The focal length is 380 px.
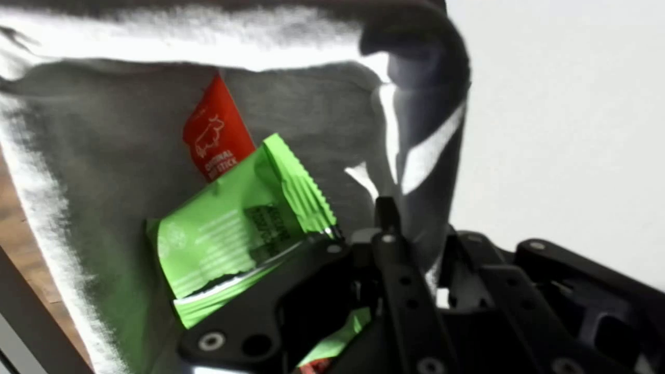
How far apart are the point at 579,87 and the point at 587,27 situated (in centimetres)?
4.5

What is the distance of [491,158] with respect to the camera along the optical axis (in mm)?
344

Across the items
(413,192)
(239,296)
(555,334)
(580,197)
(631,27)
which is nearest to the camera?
(555,334)

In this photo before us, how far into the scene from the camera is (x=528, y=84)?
0.316 metres

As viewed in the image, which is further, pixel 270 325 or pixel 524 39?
pixel 524 39

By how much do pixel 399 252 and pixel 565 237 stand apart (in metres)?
0.308

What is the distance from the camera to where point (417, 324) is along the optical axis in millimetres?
81

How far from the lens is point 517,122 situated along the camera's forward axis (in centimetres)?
32.9

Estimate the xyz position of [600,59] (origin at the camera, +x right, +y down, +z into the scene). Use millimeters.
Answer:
(209, -101, 300)

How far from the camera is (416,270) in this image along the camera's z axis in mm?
103

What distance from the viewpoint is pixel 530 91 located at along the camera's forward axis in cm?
31.8

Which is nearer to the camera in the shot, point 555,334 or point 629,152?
point 555,334

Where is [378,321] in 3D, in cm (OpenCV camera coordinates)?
(1.1, 3.2, 9.3)

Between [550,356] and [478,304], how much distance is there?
0.096 ft

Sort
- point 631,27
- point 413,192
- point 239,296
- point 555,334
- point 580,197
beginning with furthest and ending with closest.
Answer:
point 580,197
point 631,27
point 413,192
point 239,296
point 555,334

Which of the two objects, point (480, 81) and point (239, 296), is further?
point (480, 81)

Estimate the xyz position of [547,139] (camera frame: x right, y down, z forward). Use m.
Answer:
(0.184, -0.042, 0.329)

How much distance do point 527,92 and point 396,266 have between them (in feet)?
0.910

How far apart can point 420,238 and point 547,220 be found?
0.922 ft

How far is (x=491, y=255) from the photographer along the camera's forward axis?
11.7 centimetres

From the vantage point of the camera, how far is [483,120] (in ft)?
1.095

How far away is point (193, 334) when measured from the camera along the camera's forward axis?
0.280ft

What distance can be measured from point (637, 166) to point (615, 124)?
0.139ft
